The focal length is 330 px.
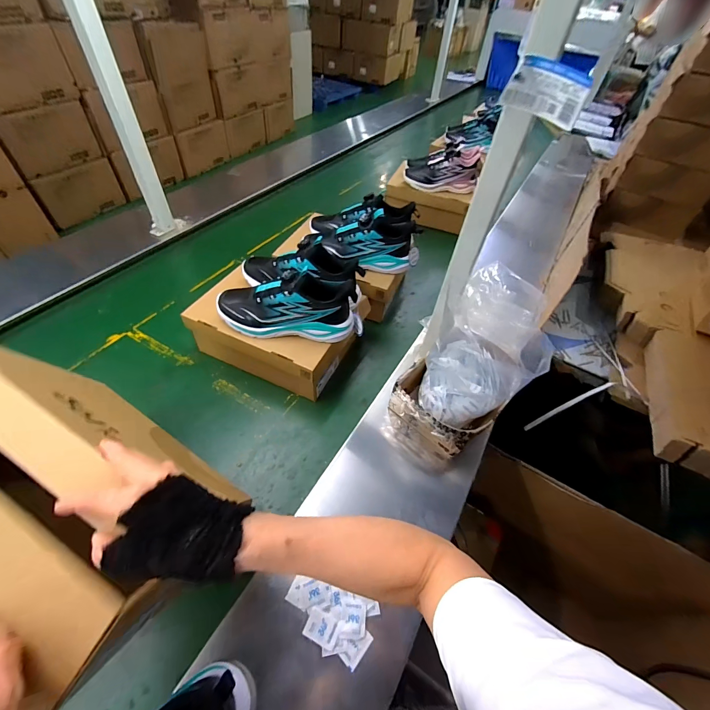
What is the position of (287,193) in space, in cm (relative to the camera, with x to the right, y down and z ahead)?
(-25.6, -60.9, 126.6)

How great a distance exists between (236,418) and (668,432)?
33.20 inches

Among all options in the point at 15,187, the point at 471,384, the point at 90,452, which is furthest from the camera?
the point at 15,187

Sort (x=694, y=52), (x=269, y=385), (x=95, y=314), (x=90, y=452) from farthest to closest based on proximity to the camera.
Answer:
(x=694, y=52) → (x=95, y=314) → (x=269, y=385) → (x=90, y=452)

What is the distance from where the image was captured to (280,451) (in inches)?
25.39

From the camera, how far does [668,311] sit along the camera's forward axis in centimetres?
82.8

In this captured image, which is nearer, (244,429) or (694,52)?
(244,429)

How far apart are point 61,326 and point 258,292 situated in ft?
1.660

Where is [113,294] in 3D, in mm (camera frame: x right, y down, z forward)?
(-644, -162, 892)

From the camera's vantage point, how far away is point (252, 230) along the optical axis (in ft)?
3.787

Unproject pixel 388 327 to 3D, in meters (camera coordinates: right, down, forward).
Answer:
(0.090, -0.075, 0.909)

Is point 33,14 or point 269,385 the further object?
point 33,14

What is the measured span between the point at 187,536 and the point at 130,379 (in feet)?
1.962

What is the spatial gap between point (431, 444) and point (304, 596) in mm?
325

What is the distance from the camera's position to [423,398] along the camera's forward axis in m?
0.654

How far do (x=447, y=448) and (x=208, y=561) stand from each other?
468 mm

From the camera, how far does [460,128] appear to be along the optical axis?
144.6cm

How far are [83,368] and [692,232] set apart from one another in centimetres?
206.2

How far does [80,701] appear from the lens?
41.3 cm

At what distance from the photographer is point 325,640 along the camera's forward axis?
449 mm

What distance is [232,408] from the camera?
69.3 centimetres

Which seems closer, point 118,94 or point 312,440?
point 312,440

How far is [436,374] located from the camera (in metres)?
0.662
